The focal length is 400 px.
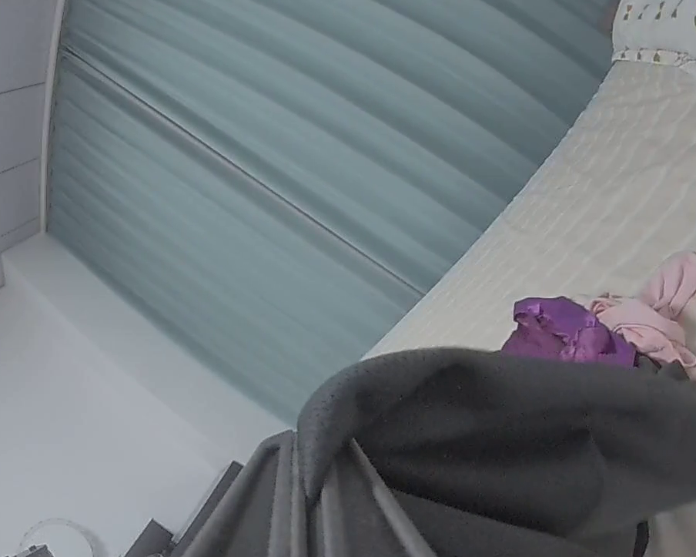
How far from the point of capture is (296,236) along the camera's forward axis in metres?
2.012

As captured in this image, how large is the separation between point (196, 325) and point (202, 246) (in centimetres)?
70.6

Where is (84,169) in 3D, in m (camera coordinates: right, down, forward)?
(-1.776, -0.710, 2.265)

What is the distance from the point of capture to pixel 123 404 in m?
2.675

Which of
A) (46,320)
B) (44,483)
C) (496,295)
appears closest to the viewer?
(496,295)

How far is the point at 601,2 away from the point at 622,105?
697mm

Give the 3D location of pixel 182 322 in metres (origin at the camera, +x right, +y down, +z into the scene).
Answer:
(-1.186, 0.336, 2.726)

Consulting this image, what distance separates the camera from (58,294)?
256.6 cm

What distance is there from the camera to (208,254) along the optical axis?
2286 millimetres

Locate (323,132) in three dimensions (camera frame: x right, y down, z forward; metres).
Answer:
(-0.099, -0.632, 1.666)

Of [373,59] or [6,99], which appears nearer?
[373,59]

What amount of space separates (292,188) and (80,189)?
5.611ft

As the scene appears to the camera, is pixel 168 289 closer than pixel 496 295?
No

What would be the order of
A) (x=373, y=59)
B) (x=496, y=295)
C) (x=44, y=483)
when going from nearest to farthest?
1. (x=496, y=295)
2. (x=373, y=59)
3. (x=44, y=483)

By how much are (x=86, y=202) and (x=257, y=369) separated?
5.616 feet

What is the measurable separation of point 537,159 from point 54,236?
3490 millimetres

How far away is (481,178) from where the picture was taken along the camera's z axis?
1.575m

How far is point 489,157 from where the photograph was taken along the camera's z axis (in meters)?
1.521

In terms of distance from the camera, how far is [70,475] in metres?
2.190

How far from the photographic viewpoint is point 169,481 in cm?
251.9

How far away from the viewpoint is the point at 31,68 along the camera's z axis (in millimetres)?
1738

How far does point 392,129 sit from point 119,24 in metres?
1.565

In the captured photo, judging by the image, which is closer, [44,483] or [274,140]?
[274,140]
